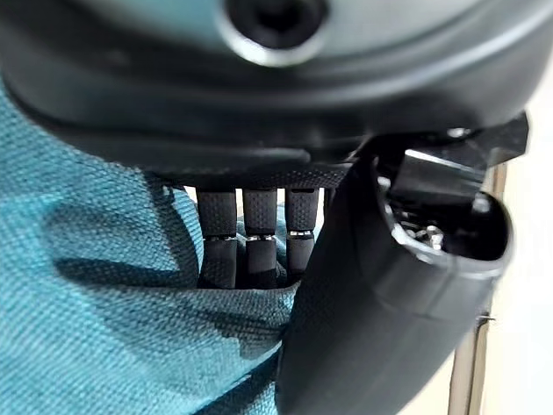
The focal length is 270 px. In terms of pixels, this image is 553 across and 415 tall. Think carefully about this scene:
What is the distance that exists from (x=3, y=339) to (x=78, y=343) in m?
0.016

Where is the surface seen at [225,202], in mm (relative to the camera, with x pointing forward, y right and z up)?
(112, -21, 2)

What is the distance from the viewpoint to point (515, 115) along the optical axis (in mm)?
60

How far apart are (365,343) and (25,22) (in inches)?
3.63

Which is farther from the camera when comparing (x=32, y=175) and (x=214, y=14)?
(x=32, y=175)

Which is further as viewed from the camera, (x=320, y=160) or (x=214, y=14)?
(x=320, y=160)

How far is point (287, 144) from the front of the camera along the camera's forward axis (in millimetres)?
63

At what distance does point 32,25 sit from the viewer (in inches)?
1.75

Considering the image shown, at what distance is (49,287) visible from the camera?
68 mm

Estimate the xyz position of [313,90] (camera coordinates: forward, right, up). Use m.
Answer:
(0.051, 0.007, 0.022)

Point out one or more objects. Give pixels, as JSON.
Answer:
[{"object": "teal fabric", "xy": [76, 311]}]

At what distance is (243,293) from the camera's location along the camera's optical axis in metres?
0.086

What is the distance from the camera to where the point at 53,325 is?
0.068 m

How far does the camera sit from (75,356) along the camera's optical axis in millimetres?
70

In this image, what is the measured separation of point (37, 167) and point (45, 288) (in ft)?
0.096

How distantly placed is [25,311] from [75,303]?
10 millimetres

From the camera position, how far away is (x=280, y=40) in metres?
0.046
